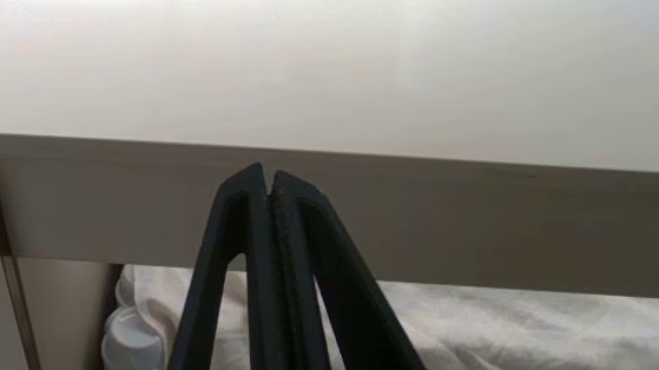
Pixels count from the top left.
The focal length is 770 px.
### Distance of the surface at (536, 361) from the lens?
75.1 cm

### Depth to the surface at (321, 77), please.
47.9 cm

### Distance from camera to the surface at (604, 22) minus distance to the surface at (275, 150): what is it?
14.9 cm

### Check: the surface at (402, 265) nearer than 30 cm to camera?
No

